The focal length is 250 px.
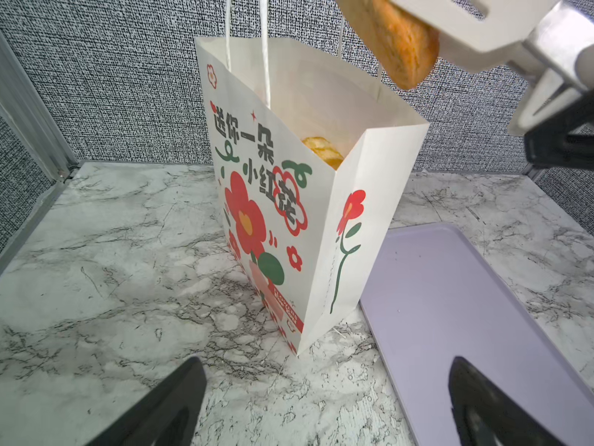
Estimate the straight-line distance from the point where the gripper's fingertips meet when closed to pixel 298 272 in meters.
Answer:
0.129

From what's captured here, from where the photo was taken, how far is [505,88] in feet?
1.792

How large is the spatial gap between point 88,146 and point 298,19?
0.472m

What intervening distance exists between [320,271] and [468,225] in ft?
1.519

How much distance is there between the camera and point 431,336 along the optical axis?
0.339 m

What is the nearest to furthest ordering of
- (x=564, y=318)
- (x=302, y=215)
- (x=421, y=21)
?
(x=421, y=21)
(x=302, y=215)
(x=564, y=318)

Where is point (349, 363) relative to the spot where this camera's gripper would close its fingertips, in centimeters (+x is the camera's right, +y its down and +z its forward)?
(6.0, 11.9, 22.3)

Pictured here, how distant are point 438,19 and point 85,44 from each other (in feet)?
1.816

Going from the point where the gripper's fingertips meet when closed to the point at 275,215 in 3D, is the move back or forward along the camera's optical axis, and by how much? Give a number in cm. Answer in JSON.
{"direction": "forward", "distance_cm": 12.9}

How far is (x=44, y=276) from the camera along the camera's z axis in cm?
37.5

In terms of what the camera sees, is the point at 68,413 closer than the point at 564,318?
Yes

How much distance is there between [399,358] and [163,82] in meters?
0.586

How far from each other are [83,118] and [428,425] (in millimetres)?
730

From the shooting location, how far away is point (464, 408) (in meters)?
0.074

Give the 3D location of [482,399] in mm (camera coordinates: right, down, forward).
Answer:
(55, 49, 66)

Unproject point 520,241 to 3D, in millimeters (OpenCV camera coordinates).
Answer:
(483, 36, 486)

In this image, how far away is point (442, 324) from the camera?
1.156ft

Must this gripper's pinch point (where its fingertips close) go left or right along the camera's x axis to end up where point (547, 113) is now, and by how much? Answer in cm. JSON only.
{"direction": "right", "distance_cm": 10.6}

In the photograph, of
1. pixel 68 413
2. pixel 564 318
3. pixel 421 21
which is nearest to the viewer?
pixel 421 21

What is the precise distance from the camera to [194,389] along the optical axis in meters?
0.091

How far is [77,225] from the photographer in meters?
0.435

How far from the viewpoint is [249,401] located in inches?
11.28

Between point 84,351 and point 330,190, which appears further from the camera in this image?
point 84,351

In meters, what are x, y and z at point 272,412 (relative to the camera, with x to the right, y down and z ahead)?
(-0.026, 0.199, 0.280)

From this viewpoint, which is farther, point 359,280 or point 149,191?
point 149,191

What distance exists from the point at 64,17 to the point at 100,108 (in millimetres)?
127

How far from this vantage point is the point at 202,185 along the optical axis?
0.523 m
